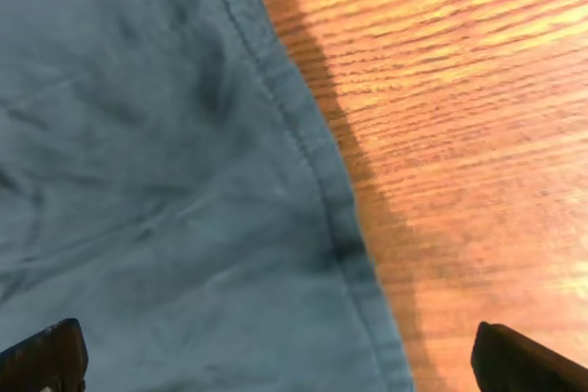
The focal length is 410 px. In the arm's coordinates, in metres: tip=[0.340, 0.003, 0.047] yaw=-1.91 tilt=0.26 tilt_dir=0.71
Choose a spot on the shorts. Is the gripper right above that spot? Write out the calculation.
Shorts: pixel (323, 194)
Where the gripper would land: (325, 237)
Gap right in the image ≈ -0.001 m
Gap up in the image ≈ 0.018 m
Image right, in the arm's axes = (cos(yaw), sin(yaw)) = (cos(-1.91), sin(-1.91)) = (-0.333, -0.943)
Image up, in the arm's axes = (-sin(yaw), cos(yaw)) = (0.943, -0.333)
Move = gap right · image right + gap up · image up = -0.001 · (-0.333, -0.943) + 0.018 · (0.943, -0.333) = (0.017, -0.005) m
New position = tip + move = (0.340, 0.003) + (0.017, -0.005) = (0.357, -0.002) m
Distance to move = √(0.017² + (-0.005)²) = 0.018 m
Lined up (within 0.02 m)? 0.018 < 0.02, so yes
